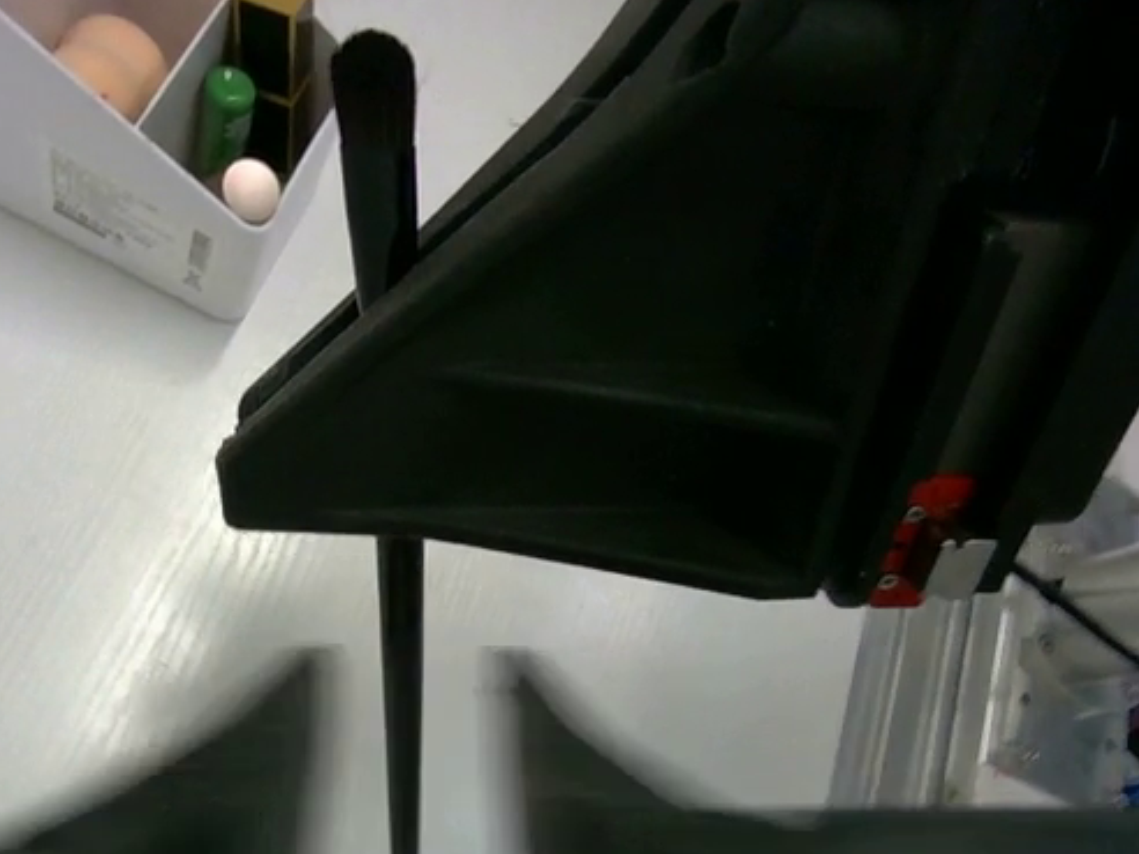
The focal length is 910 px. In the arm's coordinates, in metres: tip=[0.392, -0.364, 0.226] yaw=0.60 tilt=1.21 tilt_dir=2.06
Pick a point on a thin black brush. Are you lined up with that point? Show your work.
Thin black brush: pixel (380, 253)
Where the gripper would land if lowered vertically: (275, 774)
Offset right in the picture ≈ -0.016 m (measured parallel to the ground, though from here the point appears right of the landing spot)
Offset up in the picture ≈ 0.042 m
Picture right, in the arm's axes = (cos(yaw), sin(yaw)) = (cos(0.60), sin(0.60)) = (0.825, 0.565)
Picture up, in the arm's axes = (-sin(yaw), cos(yaw)) = (-0.565, 0.825)
Move = offset right × picture right + offset up × picture up = -0.016 × (0.825, 0.565) + 0.042 × (-0.565, 0.825) = (-0.037, 0.026) m
New position = tip + move = (0.392, -0.364) + (-0.037, 0.026) = (0.355, -0.338) m
Length of the move = √((-0.037)² + 0.026²) = 0.045 m
Lined up (within 0.02 m)? 0.045 ≥ 0.02, so no
